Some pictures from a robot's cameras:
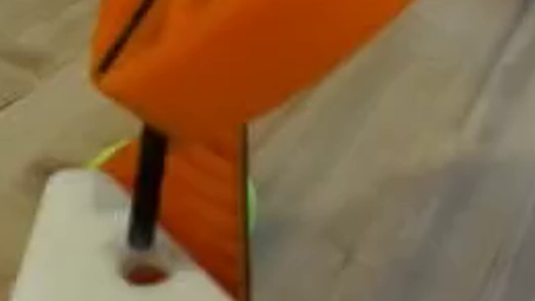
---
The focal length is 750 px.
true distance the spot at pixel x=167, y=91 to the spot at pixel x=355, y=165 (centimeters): 31
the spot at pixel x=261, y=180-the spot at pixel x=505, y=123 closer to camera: spot at pixel x=261, y=180
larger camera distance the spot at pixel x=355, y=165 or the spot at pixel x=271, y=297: spot at pixel x=355, y=165
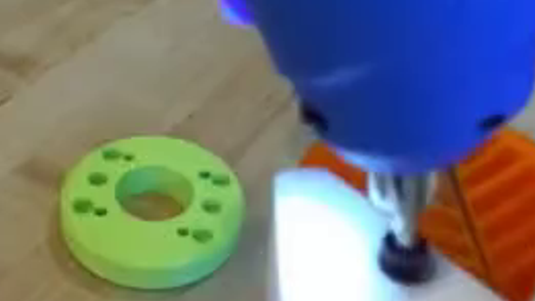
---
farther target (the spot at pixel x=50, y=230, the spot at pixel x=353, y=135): spot at pixel x=50, y=230
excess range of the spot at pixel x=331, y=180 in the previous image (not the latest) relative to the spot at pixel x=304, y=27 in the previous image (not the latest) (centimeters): 30
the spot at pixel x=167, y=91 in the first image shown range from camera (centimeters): 13
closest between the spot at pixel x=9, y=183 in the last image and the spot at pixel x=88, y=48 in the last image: spot at pixel x=9, y=183 in the last image
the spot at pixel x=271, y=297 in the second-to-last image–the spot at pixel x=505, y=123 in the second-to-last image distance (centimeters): 22
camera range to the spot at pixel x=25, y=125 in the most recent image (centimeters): 42
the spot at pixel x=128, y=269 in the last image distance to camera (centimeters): 34
